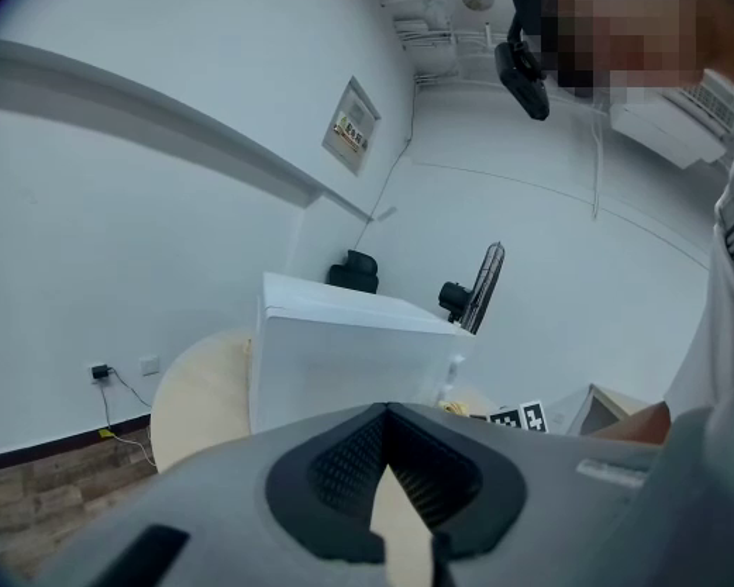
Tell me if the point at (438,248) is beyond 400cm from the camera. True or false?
False.

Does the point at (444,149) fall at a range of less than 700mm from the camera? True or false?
False.

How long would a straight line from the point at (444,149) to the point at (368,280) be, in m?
Roughly 1.365m.

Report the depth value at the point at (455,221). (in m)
Roughly 1.606m.

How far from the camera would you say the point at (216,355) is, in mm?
Roughly 505mm.

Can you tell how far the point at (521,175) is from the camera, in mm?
Roughly 1352mm.

